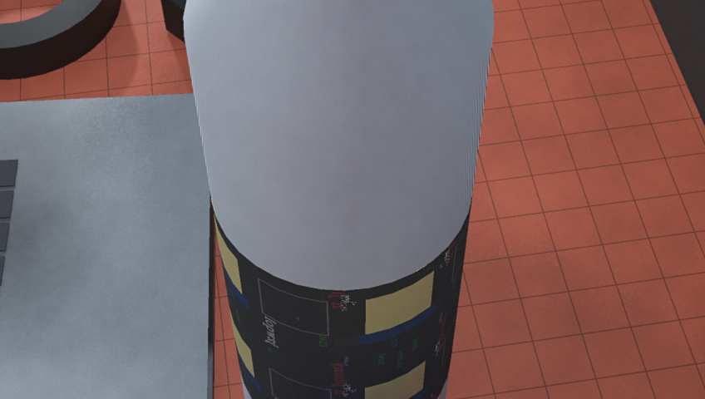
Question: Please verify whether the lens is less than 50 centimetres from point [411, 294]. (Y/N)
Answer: Y

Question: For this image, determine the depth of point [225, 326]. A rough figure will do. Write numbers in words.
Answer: Fifty-four centimetres

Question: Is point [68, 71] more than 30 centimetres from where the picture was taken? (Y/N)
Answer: Y

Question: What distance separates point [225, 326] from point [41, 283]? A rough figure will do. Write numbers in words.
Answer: Nine centimetres

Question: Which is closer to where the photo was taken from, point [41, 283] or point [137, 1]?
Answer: Point [41, 283]

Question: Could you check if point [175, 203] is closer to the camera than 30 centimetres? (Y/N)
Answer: N

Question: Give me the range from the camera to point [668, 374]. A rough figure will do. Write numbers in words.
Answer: Fifty-three centimetres

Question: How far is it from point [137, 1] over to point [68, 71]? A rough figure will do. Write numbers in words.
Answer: Six centimetres

